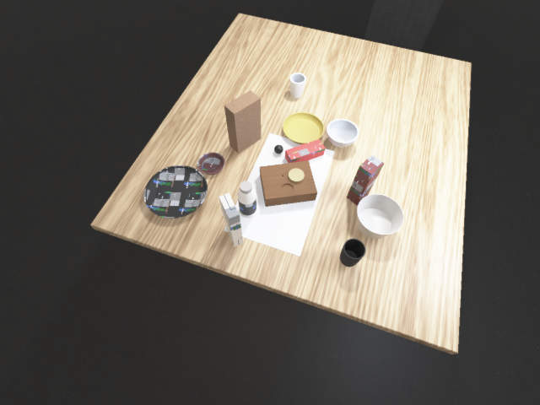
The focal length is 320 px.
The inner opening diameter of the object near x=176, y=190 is 6.6 inches.
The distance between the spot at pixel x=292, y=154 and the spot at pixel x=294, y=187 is 4.7 inches.
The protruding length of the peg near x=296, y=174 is 0.3 inches.
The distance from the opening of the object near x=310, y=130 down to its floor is 0.7 inches.
